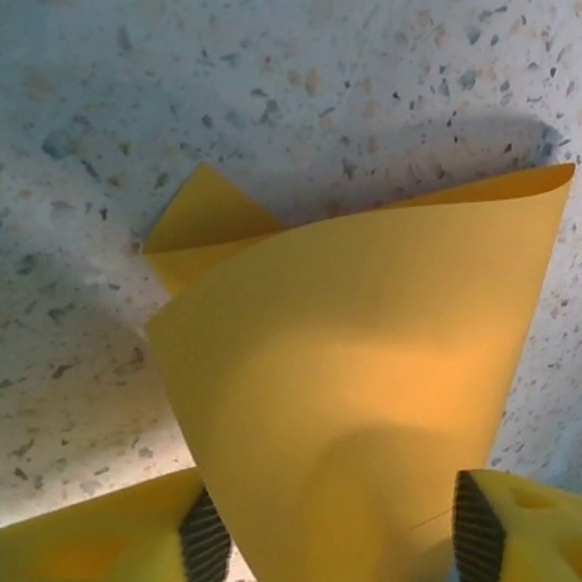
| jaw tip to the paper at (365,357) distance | 2 centimetres |
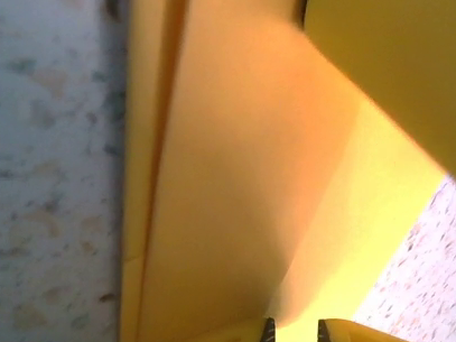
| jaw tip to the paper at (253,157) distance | 4 centimetres |
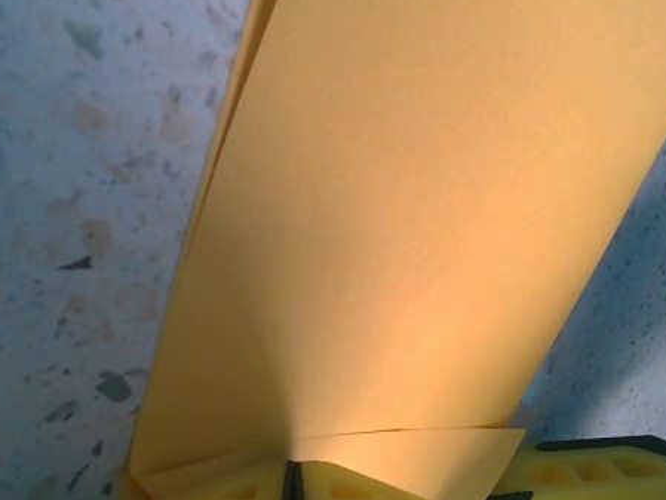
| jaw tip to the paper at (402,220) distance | 5 centimetres |
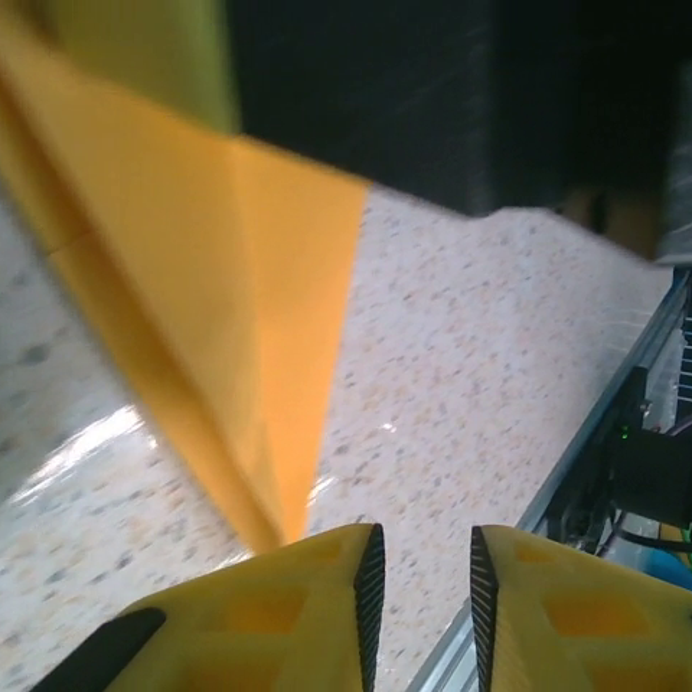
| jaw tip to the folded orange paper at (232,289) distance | 7 centimetres |
